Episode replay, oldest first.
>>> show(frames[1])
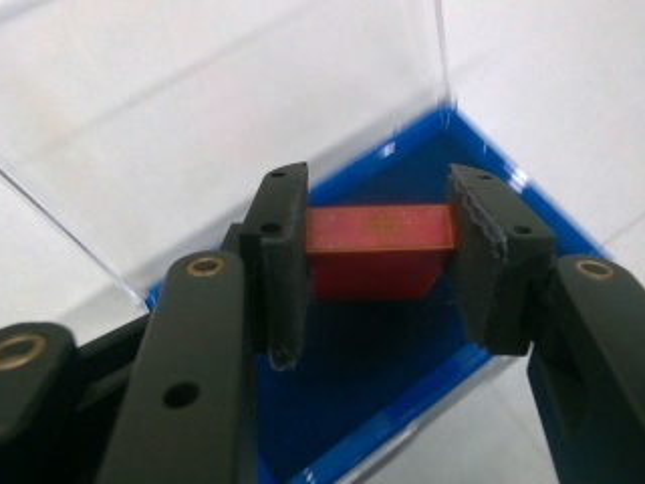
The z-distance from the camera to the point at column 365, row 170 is 16 cm.
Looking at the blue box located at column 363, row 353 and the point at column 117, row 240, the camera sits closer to the blue box located at column 363, row 353.
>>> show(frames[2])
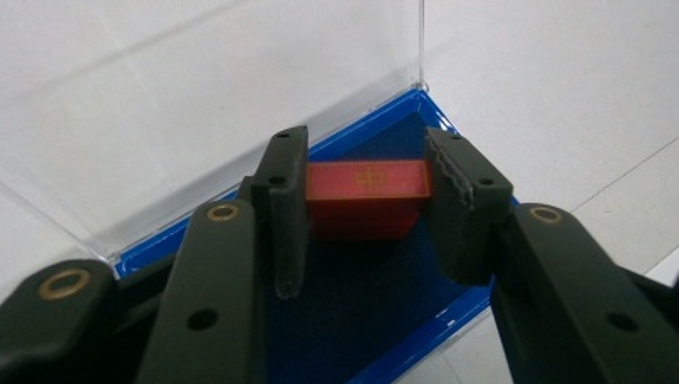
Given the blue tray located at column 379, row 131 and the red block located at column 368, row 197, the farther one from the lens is the blue tray.
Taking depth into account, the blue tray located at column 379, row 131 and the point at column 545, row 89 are 9 cm apart.
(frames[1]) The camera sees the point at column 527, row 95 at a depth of 18 cm.
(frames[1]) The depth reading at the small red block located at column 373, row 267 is 11 cm.
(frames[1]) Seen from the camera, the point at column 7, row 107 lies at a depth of 21 cm.
